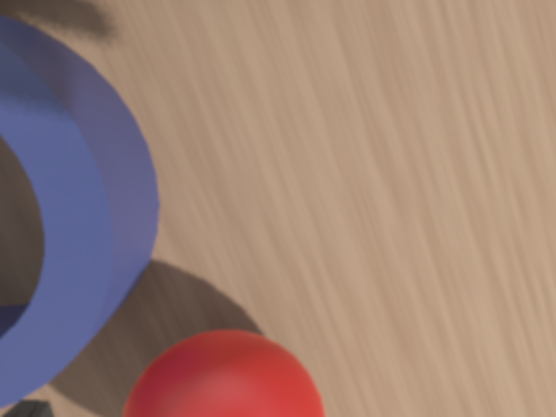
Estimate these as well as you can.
- The spot at column 332, row 347 is how far from the camera?
- 21.4cm
- Is the spot at column 543, row 205 less than 34cm from the camera?
- Yes
- Quick check: how far is the spot at column 430, row 301 from the spot at column 543, row 205?
- 5.0cm
- Is the gap between the camera and the spot at column 537, row 207 smaller than 40cm?
- Yes
- How far does the spot at column 225, row 283 sit from the spot at column 498, row 281?
- 9.4cm
- Taking 40cm as the threshold, is the spot at column 225, row 283 beyond it from the camera?
- No
- Kindly provide the distance between the spot at column 537, row 207 and the spot at column 332, row 347.
- 8.6cm
- Find the depth of the spot at column 498, row 281.
- 20.5cm
